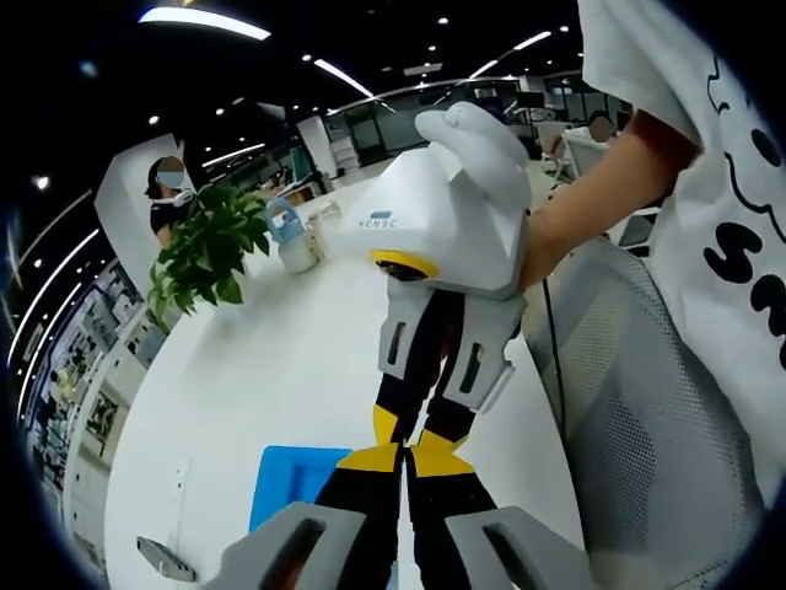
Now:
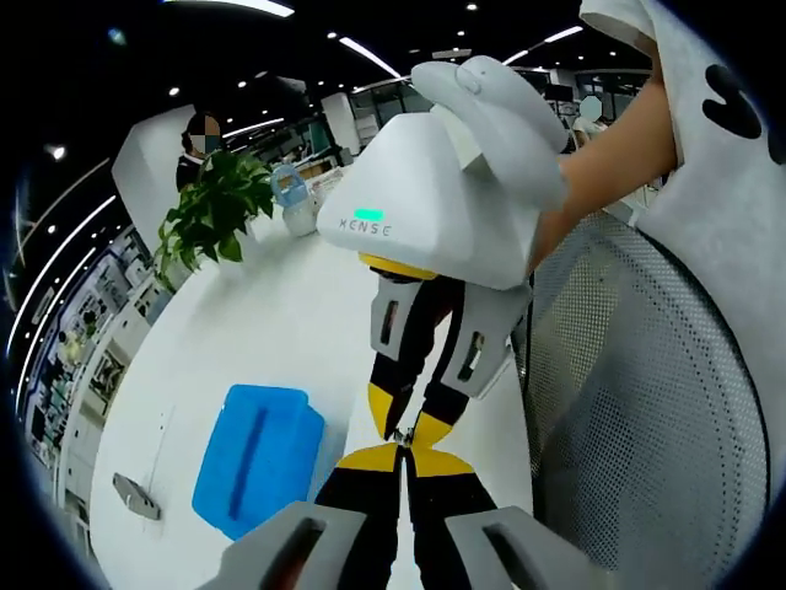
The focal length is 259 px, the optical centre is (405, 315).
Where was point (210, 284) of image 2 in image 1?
[207, 326]
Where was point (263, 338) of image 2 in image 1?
[281, 384]
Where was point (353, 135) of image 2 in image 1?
[329, 159]
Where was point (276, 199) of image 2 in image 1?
[272, 235]
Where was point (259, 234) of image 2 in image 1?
[255, 272]
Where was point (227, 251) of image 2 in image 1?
[226, 293]
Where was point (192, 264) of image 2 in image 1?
[188, 307]
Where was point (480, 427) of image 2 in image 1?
[520, 446]
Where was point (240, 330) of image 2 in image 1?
[251, 375]
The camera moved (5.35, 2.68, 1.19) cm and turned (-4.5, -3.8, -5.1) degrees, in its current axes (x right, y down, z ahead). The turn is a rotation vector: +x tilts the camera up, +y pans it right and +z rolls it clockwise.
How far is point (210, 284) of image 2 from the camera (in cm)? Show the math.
Match in image 1: (207, 326)
Lens distortion: too large to triangulate
Depth: about 66.4 cm
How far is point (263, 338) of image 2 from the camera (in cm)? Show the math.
Match in image 1: (281, 384)
Lens distortion: too large to triangulate
Depth: about 39.3 cm
